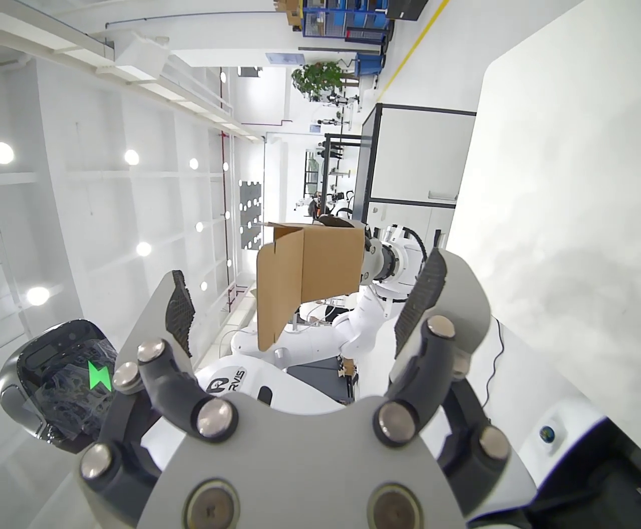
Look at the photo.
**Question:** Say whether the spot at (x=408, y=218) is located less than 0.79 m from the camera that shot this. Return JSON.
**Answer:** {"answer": false}

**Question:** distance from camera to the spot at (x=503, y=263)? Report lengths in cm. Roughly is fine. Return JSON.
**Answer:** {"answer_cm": 51}

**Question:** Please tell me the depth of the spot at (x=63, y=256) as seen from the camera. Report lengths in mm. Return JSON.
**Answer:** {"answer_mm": 3384}

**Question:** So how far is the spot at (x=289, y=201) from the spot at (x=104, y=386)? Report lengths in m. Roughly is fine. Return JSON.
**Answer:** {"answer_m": 7.17}

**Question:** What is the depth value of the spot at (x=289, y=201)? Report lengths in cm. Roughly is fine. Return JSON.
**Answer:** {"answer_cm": 728}

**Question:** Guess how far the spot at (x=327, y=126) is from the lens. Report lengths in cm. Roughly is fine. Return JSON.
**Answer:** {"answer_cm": 651}

